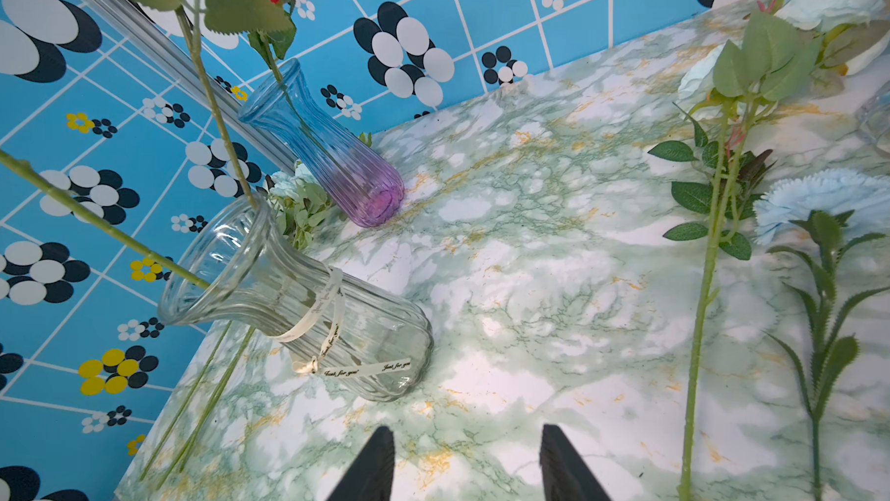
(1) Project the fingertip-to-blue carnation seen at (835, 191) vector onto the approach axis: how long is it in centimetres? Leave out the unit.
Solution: 14.0
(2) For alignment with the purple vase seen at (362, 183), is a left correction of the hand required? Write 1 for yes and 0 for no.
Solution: 1
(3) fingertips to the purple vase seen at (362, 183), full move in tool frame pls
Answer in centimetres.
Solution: left 14.2, down 3.8, forward 41.0
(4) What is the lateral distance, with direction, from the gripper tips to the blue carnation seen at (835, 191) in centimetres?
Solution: right 23.4
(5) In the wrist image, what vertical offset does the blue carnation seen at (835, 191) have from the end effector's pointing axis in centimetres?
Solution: up 2.9
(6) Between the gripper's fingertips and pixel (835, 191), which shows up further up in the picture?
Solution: pixel (835, 191)
